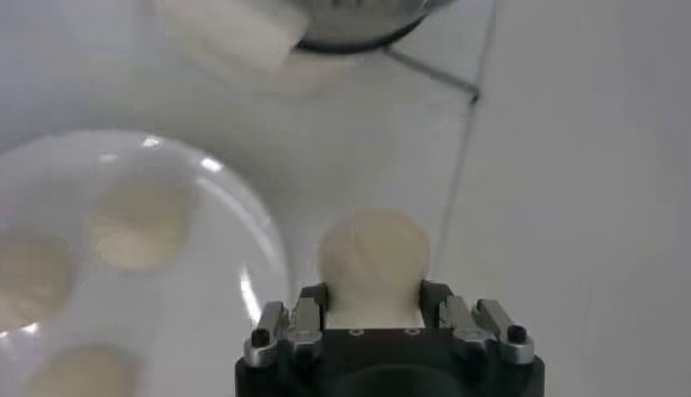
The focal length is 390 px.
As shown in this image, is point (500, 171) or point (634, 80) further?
point (634, 80)

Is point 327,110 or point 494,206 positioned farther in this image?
point 494,206

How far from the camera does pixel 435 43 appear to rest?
0.54 m

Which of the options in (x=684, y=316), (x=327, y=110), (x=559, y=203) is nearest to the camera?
(x=327, y=110)

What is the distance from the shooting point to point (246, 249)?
41.8 centimetres

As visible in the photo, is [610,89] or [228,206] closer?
[228,206]

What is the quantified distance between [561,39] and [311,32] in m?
0.56

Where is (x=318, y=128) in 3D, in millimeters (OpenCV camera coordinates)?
(-32, -84, 467)

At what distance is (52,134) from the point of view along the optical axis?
14.23 inches

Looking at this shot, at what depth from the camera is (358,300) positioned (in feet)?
0.74

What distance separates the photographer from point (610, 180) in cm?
69.0

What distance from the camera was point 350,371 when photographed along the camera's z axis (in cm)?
13.8

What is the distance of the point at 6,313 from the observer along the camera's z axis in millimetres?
311

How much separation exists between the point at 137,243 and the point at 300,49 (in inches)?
9.72

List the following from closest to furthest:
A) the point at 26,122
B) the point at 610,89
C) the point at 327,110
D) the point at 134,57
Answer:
1. the point at 26,122
2. the point at 134,57
3. the point at 327,110
4. the point at 610,89

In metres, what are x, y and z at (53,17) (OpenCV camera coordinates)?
(-0.267, -0.166, 0.363)

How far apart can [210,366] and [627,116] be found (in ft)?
2.67

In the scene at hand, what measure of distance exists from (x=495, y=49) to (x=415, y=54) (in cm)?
14.9

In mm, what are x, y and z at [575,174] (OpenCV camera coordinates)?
(395, -41, 652)

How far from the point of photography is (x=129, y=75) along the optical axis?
1.271 feet

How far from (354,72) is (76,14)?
0.29 m

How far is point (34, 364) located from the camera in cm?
34.9

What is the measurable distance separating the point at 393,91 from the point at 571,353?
0.54 meters
